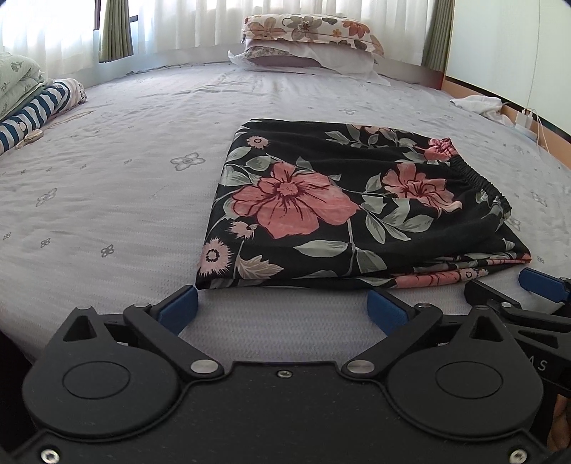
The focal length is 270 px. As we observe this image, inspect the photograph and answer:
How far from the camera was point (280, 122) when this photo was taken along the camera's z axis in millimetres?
333

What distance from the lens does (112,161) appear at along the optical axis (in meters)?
0.307

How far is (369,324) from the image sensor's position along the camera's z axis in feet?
0.482

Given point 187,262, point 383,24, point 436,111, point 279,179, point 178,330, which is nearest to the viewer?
point 178,330

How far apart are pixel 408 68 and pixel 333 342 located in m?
2.055

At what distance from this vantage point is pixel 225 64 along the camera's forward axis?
1.457 meters

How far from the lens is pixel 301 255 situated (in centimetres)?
16.6

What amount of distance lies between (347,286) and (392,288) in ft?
0.108

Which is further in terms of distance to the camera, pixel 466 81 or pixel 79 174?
pixel 466 81

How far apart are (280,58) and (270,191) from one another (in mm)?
1191

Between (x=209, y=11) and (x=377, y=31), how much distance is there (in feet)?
3.741

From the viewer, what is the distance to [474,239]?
182 mm

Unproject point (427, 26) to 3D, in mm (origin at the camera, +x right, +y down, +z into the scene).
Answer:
(1036, -1438, 1329)

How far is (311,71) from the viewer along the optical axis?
1.158 m

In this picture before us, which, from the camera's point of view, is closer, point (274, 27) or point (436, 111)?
point (436, 111)

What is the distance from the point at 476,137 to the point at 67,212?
89.4 centimetres

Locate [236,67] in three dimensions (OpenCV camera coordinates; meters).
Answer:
(-0.271, -0.868, 1.287)

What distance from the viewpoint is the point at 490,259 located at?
183mm

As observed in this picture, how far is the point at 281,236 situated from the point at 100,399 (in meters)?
0.151

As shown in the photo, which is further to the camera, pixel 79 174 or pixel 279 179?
pixel 79 174

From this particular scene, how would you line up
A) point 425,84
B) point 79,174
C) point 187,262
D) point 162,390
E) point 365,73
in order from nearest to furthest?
point 162,390
point 187,262
point 79,174
point 365,73
point 425,84

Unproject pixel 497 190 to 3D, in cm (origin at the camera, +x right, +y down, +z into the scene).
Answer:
(22.7, -3.6, 21.7)

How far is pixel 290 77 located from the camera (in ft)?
3.294
